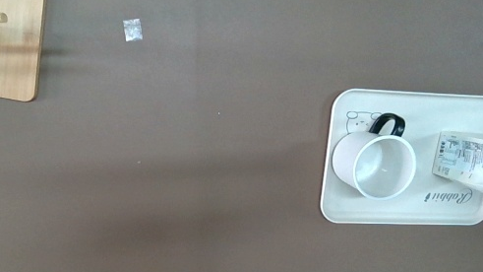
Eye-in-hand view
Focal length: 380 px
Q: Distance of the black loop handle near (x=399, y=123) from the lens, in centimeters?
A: 55.2 centimeters
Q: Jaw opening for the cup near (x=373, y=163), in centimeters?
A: 10.3 centimeters
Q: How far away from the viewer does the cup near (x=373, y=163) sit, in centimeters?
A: 62.5 centimeters
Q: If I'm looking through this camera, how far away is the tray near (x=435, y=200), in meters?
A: 0.649 meters
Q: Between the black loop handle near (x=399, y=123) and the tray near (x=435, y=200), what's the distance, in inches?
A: 7.6 inches
